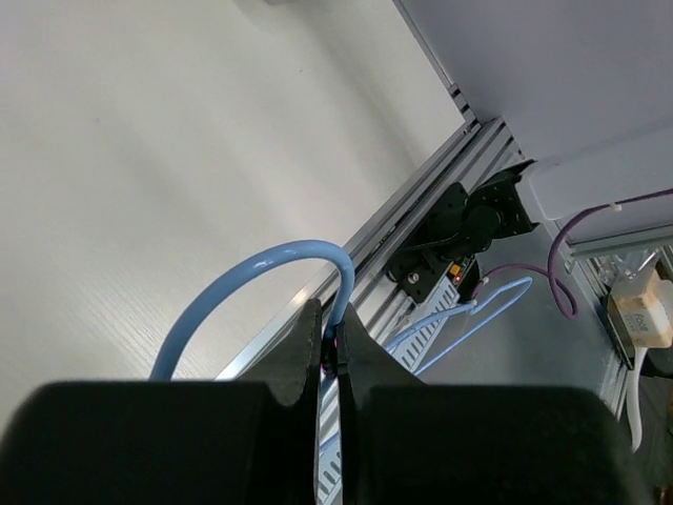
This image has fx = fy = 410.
Which would the camera see as farther away: the surface at (62, 157) or the surface at (650, 38)?
The surface at (650, 38)
Hey, which is nearer the camera, the surface at (549, 237) or the surface at (289, 71)?
The surface at (289, 71)
Depth estimate for the surface at (304, 290), please.
43 cm
I need to know: is the surface at (317, 105) over 31 cm from the camera?
Yes
